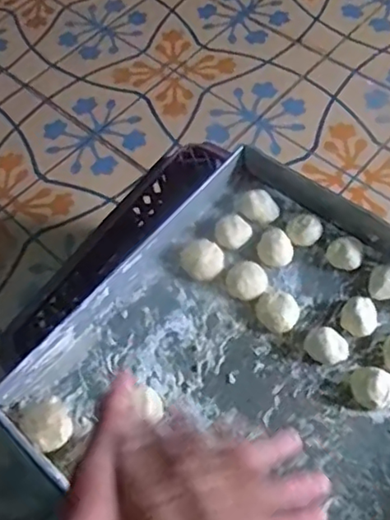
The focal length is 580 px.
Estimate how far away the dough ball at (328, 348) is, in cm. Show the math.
Endpoints: (303, 345), (348, 345)
Actual size: about 5.2 cm
Size in pixels = 348 - 303 = 45 px
Distance = focal length * actual size / size in pixels = 580 * 5.2 / 45 = 67.0 cm
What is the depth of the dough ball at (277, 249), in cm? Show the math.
Endpoints: (274, 227), (274, 267)
Actual size: about 5.1 cm
Size in pixels = 267 - 227 = 40 px
Distance = focal length * actual size / size in pixels = 580 * 5.1 / 40 = 74.0 cm
